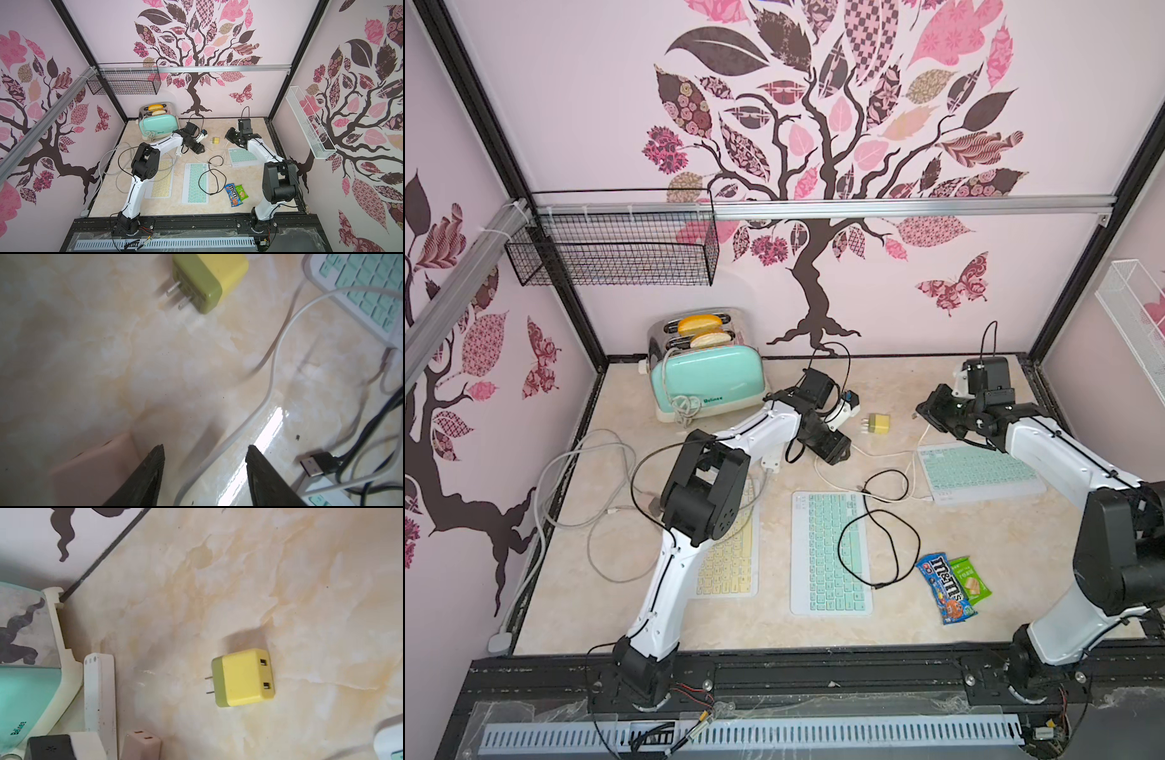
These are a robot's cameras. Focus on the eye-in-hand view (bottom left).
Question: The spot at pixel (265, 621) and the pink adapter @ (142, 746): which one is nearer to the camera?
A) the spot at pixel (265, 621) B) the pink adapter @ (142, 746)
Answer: A)

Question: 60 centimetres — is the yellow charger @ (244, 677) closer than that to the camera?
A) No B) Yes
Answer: B)

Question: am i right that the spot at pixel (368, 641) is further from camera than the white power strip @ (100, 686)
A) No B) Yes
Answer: A)

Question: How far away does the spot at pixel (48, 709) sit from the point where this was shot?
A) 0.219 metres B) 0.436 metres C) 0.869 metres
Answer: B)

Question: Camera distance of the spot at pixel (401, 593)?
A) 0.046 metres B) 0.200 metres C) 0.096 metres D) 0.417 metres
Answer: B)

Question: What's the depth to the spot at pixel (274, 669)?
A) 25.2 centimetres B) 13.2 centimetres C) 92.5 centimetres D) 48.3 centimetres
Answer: A)

